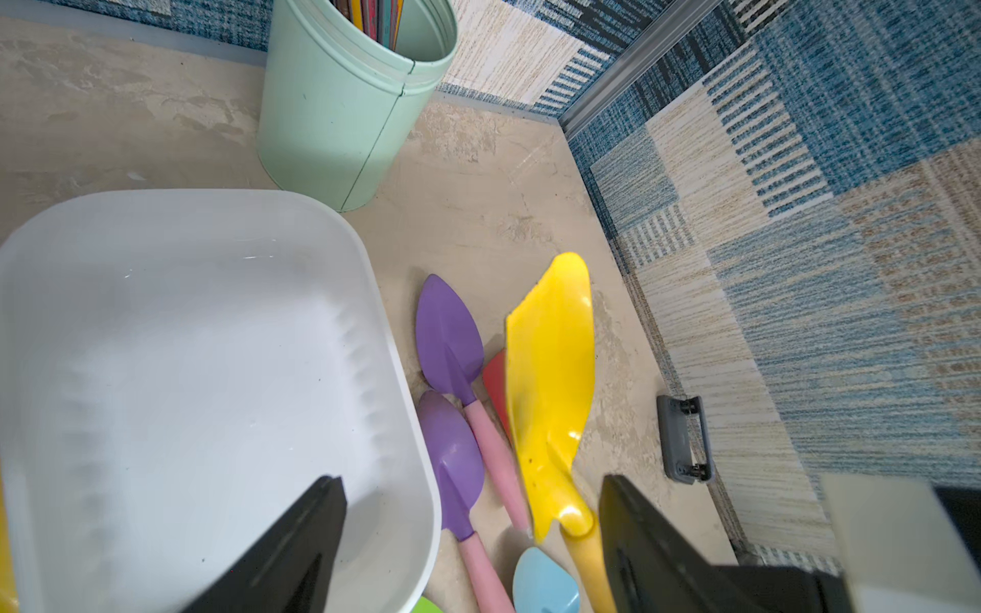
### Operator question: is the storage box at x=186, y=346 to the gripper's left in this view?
Yep

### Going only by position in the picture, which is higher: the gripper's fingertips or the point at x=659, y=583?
The gripper's fingertips

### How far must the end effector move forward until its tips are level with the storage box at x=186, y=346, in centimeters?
Around 11.8 cm

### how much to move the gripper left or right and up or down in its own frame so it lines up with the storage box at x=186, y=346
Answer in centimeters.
18.2 cm left; 3.6 cm down

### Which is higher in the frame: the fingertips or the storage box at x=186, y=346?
The storage box at x=186, y=346

